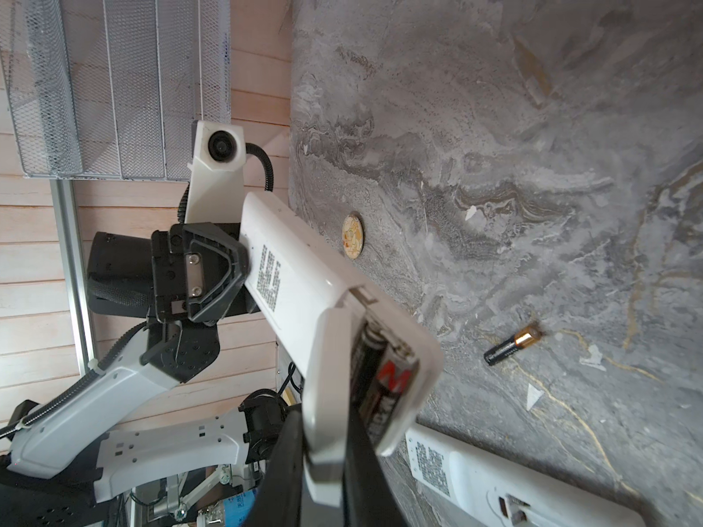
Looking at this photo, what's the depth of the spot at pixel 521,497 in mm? 211 millimetres
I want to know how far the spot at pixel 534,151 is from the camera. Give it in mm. 209 millimetres
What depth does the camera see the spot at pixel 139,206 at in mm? 576 millimetres
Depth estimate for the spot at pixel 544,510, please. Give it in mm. 200 millimetres
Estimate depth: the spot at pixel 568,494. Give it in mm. 195 millimetres
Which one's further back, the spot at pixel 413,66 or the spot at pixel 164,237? the spot at pixel 413,66
